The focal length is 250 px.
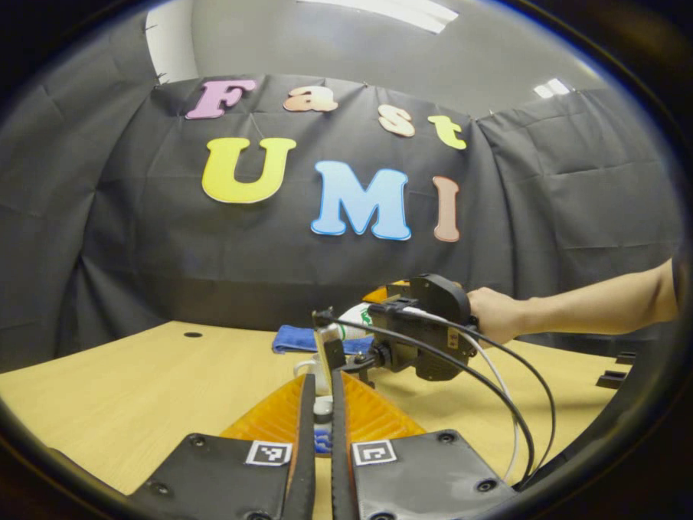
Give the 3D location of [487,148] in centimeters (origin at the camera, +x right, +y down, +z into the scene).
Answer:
(86.3, -74.9, 114.0)

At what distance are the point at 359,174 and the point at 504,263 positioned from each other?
2.547ft

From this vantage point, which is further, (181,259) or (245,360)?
(181,259)

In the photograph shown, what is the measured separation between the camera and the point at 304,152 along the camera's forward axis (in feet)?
2.904

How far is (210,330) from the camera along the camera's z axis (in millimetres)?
686

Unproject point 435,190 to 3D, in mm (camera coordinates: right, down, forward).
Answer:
(406, -355, 1012)

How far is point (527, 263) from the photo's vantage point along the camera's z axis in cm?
85.8

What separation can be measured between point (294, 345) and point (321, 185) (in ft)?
2.092

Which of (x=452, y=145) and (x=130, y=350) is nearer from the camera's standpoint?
(x=130, y=350)

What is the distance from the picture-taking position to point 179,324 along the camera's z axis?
68.7 centimetres

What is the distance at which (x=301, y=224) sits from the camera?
2.721 ft

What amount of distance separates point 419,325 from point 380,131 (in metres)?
1.082

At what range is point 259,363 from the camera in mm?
477

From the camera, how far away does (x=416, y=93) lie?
3.881 ft

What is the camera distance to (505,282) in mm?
929

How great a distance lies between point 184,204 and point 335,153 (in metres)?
0.625

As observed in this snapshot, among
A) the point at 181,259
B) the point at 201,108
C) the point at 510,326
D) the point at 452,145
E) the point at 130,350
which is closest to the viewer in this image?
the point at 510,326
